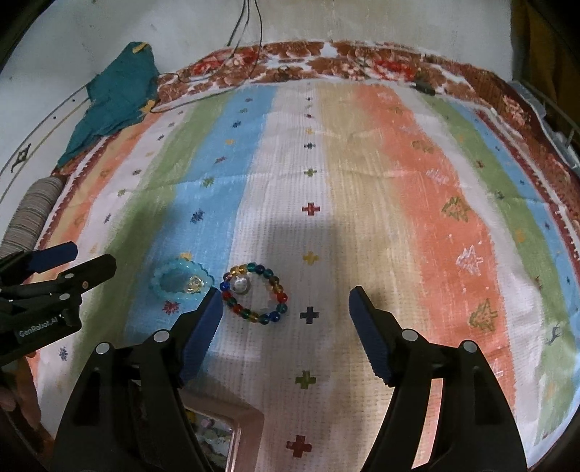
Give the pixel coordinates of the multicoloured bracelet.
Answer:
[256, 294]

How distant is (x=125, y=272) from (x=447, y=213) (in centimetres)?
41.2

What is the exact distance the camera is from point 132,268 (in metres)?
0.228

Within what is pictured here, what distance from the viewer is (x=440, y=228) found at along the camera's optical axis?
21.7 centimetres

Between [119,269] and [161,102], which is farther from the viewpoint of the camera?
[161,102]

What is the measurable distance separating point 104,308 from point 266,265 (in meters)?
0.217

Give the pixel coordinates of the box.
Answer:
[221, 432]

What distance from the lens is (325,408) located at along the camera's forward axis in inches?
5.27

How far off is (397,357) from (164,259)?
0.253 meters

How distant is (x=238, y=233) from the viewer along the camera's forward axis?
242 millimetres

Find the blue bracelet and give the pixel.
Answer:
(181, 281)

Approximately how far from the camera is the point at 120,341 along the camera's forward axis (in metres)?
0.174

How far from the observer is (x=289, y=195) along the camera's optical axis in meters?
0.262

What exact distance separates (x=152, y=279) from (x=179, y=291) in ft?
0.141

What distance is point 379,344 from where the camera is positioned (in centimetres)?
7.3

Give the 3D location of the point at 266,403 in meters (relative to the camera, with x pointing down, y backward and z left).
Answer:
(0.134, -0.143, 0.019)

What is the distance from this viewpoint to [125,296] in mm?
206

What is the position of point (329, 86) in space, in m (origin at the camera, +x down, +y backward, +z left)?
(-0.384, -0.471, -0.102)

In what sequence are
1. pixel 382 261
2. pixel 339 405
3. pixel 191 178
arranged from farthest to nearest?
pixel 191 178, pixel 382 261, pixel 339 405

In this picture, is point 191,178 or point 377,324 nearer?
point 377,324
